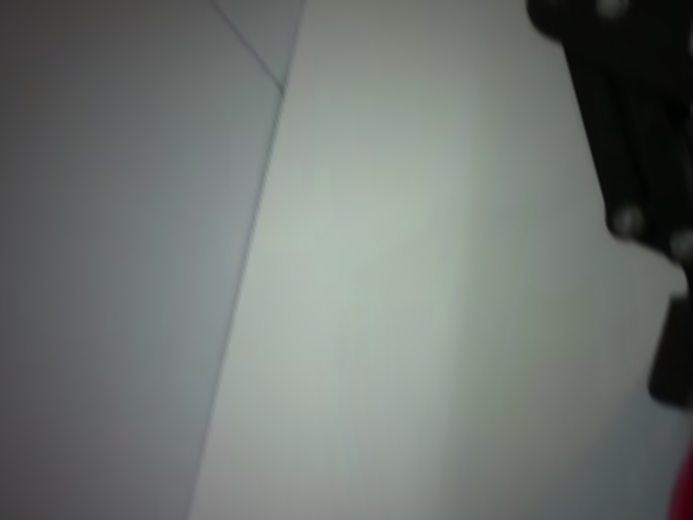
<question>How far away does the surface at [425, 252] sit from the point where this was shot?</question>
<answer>518 millimeters</answer>
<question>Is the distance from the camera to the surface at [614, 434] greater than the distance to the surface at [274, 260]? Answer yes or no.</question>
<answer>No</answer>
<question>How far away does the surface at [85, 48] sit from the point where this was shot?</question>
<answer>513 millimeters</answer>
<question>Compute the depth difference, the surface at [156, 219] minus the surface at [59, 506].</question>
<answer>100 millimeters</answer>
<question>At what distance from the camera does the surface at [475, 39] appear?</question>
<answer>598 millimeters</answer>
